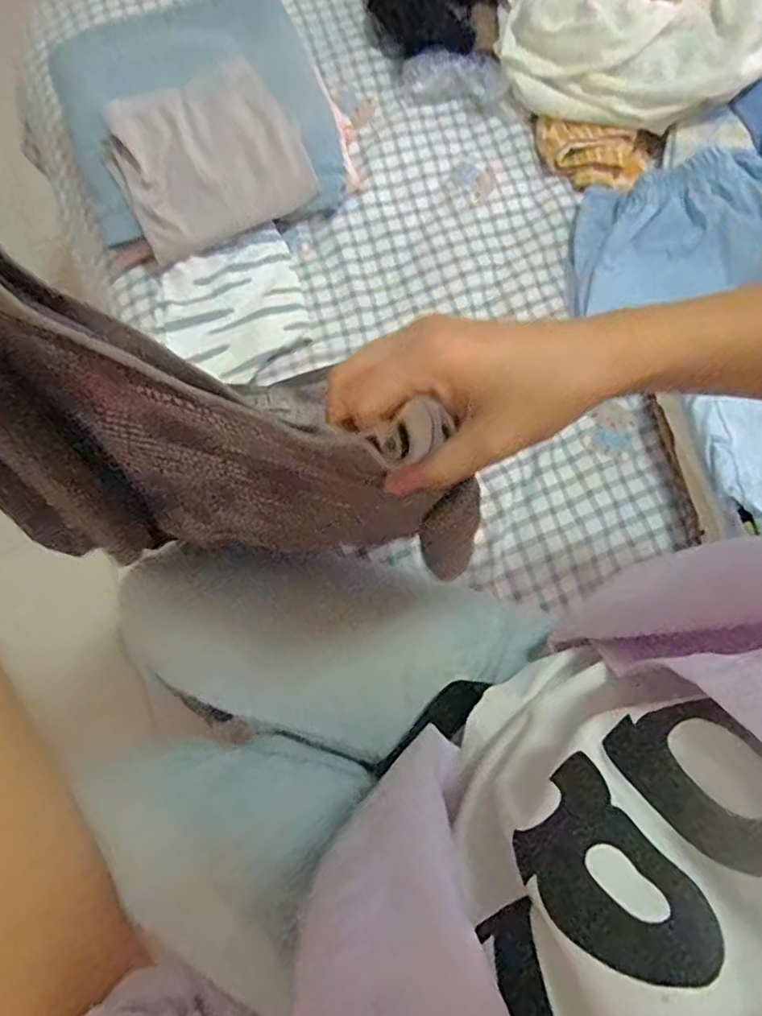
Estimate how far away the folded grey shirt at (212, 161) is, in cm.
56.3
